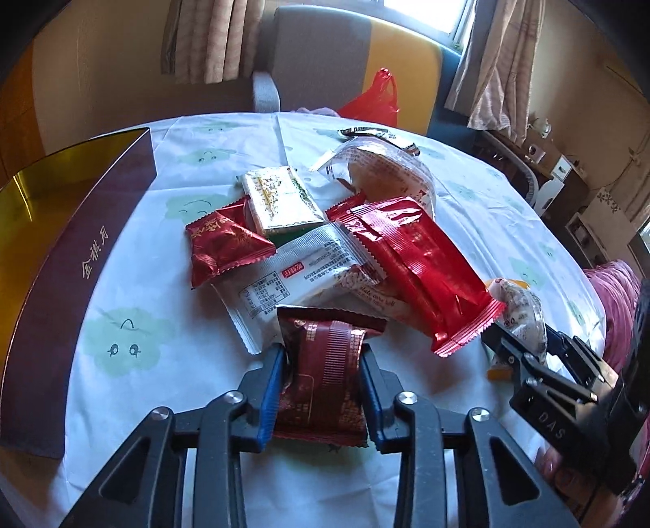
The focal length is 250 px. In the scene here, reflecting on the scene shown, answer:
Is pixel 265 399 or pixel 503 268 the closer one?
pixel 265 399

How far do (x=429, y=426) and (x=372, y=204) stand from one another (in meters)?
0.151

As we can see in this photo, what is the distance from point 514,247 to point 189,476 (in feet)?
1.282

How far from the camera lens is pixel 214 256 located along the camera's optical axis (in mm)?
136

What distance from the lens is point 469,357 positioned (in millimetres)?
145

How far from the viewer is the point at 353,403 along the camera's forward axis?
0.311 ft

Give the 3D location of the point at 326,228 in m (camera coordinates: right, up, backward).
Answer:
(0.004, 0.034, -0.153)

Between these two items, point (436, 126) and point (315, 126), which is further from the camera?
point (436, 126)

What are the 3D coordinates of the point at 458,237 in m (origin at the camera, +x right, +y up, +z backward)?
(0.143, 0.047, -0.228)

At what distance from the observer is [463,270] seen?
0.144 meters

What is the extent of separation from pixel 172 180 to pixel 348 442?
0.259m

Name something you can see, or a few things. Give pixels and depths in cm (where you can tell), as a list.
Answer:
- dark red snack packet (325, 378): 9.8 cm
- yellow-green packet (280, 199): 17.7 cm
- clear bread bag (386, 171)
- small red packet (224, 244): 13.9 cm
- long red packet (419, 260): 14.3 cm
- maroon wall (81, 252)

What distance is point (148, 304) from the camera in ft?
0.414

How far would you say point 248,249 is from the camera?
0.140m

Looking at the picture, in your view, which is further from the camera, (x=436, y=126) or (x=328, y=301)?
(x=436, y=126)

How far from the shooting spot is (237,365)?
11.9cm

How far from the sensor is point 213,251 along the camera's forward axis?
137 mm

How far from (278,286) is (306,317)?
1.14 inches
